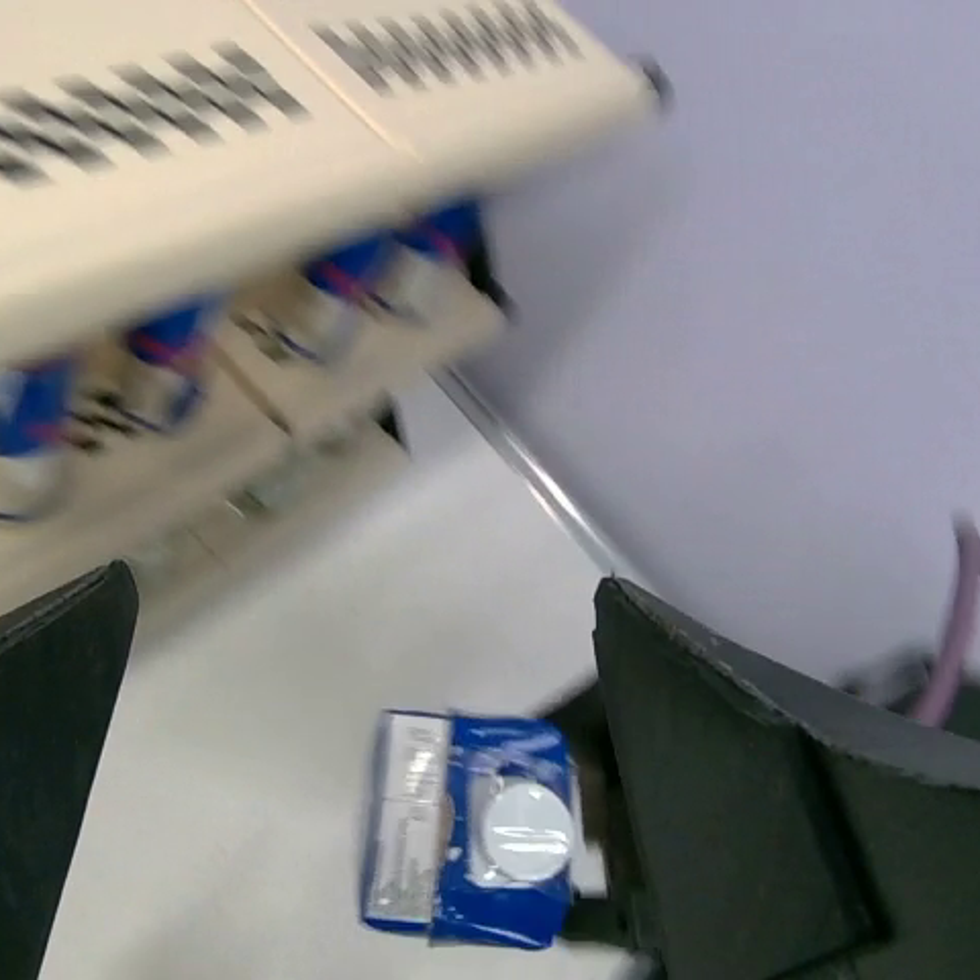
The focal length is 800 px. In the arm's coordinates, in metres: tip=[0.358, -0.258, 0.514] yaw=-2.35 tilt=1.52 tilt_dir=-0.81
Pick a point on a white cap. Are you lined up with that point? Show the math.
White cap: at (527, 825)
Spot straight below the gripper: (100, 930)
Error right in the picture ≈ 0.093 m
Error up in the picture ≈ -0.011 m (as if seen from straight overhead; perspective puts the point's pixel above the landing spot)
Picture right, in the arm's axes = (cos(yaw), sin(yaw)) = (cos(-2.35), sin(-2.35)) = (-0.703, -0.711)
Picture up, in the arm's axes = (-sin(yaw), cos(yaw)) = (0.711, -0.703)
Move = error right × picture right + error up × picture up = 0.093 × (-0.703, -0.711) + (-0.011) × (0.711, -0.703) = (-0.073, -0.058) m
New position = tip + move = (0.358, -0.258) + (-0.073, -0.058) = (0.285, -0.316) m
Length of the move = √((-0.073)² + (-0.058)²) = 0.093 m
Lined up (within 0.02 m)? 0.093 ≥ 0.02, so no
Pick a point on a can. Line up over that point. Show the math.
Can: at (15, 409)
Spot straight below the gripper: (100, 930)
Error right in the picture ≈ -0.098 m
Error up in the picture ≈ 0.149 m
Picture right, in the arm's axes = (cos(yaw), sin(yaw)) = (cos(-2.35), sin(-2.35)) = (-0.703, -0.711)
Picture up, in the arm's axes = (-sin(yaw), cos(yaw)) = (0.711, -0.703)
Move = error right × picture right + error up × picture up = -0.098 × (-0.703, -0.711) + 0.149 × (0.711, -0.703) = (0.175, -0.035) m
New position = tip + move = (0.358, -0.258) + (0.175, -0.035) = (0.533, -0.293) m
Length of the move = √(0.175² + (-0.035)²) = 0.178 m
Lined up already (within 0.02 m)? 0.178 ≥ 0.02, so no
